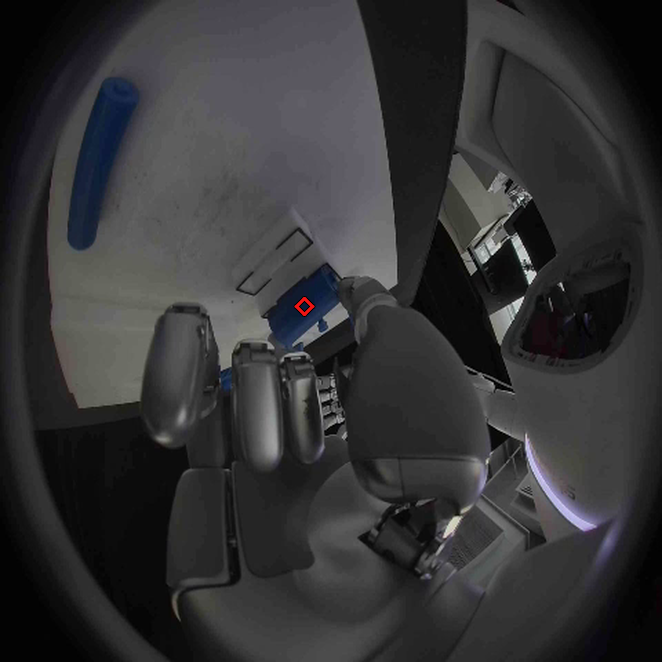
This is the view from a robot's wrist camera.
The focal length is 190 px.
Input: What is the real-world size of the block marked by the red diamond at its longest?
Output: 5.9 cm
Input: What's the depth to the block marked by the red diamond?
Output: 13.3 cm
